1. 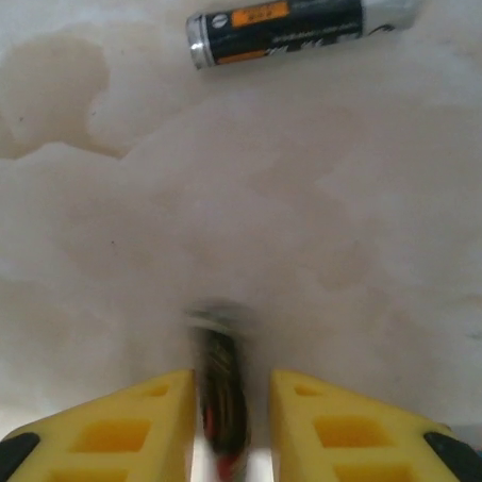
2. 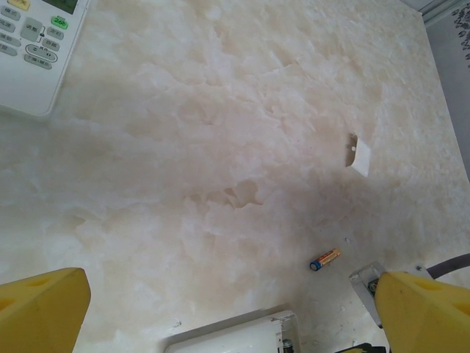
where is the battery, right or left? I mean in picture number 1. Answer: right
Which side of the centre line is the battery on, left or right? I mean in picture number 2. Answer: right
